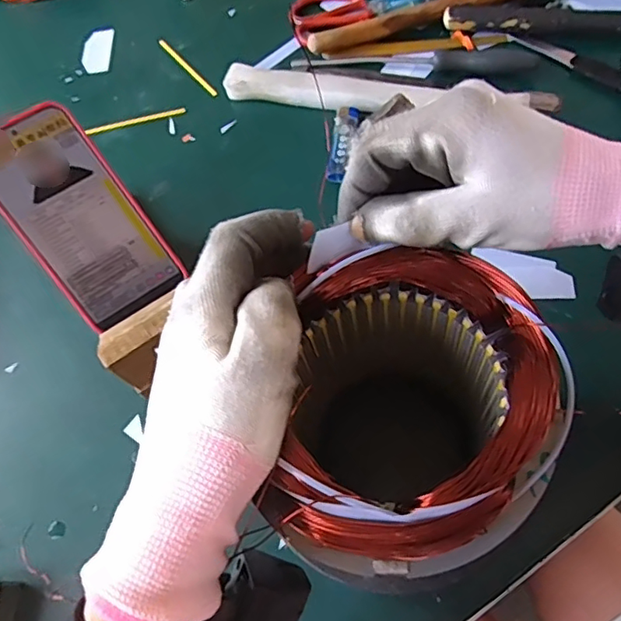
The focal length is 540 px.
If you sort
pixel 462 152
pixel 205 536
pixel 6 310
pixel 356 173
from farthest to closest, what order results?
pixel 6 310
pixel 356 173
pixel 462 152
pixel 205 536

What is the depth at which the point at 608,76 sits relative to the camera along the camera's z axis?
488mm

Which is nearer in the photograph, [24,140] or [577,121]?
[24,140]

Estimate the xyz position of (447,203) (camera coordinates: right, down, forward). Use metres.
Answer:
(0.059, -0.045, 0.223)

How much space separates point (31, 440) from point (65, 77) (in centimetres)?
39.6

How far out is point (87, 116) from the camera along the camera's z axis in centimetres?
58.3

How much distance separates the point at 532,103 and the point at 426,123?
1.171 feet

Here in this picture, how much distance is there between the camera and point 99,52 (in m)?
0.63

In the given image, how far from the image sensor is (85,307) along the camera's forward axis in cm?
42.9

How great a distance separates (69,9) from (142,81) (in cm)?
17.8

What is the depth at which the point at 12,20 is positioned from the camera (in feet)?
2.27

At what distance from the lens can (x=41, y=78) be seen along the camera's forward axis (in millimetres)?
619

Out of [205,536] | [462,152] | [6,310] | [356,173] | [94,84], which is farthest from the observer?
[94,84]

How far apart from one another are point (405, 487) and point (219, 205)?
299 mm

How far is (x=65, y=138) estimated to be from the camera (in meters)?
0.43

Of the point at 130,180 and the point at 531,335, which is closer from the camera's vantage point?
the point at 531,335

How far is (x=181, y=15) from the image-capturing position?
643mm

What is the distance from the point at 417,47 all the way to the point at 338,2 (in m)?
0.10

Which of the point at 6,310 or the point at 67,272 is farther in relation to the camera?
the point at 6,310

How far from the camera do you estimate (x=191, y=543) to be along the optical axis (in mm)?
186

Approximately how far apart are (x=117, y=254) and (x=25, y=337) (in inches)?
4.44

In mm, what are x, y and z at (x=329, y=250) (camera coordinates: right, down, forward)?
(10, -28, 255)

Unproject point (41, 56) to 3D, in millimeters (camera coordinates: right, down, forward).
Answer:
(-289, -278, 641)
